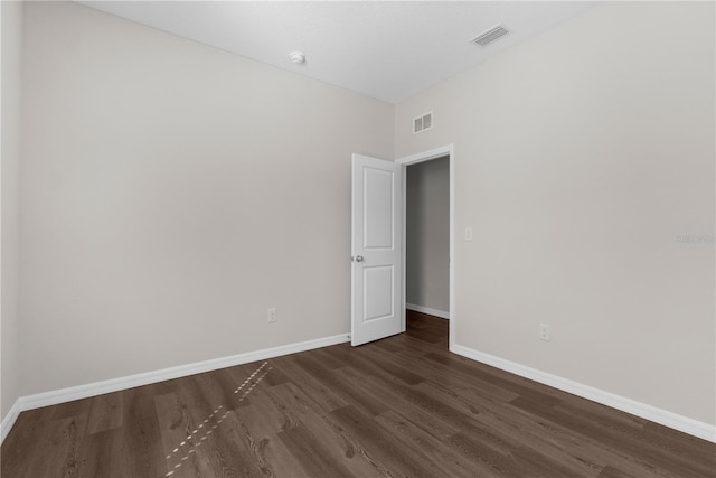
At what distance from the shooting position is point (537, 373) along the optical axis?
2.73m

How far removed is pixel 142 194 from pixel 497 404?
3098mm

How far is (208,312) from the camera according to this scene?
2930mm

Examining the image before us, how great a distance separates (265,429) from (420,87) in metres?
3.59

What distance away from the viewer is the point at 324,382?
270cm

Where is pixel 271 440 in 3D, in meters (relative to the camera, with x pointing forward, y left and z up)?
(1.92, 0.50, -1.16)

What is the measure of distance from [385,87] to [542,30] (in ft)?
5.21

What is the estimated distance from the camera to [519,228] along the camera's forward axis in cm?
290

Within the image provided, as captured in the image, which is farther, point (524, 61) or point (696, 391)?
point (524, 61)

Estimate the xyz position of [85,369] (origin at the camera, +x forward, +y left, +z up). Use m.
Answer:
(2.43, 1.99, -0.96)

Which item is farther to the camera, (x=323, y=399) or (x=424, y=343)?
(x=424, y=343)

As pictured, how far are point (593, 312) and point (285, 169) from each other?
2904mm

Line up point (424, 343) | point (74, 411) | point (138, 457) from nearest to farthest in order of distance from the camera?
1. point (138, 457)
2. point (74, 411)
3. point (424, 343)

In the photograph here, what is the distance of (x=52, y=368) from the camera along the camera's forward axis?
2.33m

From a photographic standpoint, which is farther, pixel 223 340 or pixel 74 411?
pixel 223 340

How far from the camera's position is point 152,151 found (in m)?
2.68

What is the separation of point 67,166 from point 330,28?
222 cm

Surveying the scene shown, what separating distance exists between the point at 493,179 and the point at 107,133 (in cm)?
322

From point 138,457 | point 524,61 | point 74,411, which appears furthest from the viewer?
point 524,61

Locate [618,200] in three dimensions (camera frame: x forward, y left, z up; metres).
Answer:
(2.31, -1.81, 0.26)

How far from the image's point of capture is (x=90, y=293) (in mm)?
2447

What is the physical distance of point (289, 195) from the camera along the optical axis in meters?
3.38

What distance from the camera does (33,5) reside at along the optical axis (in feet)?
7.49
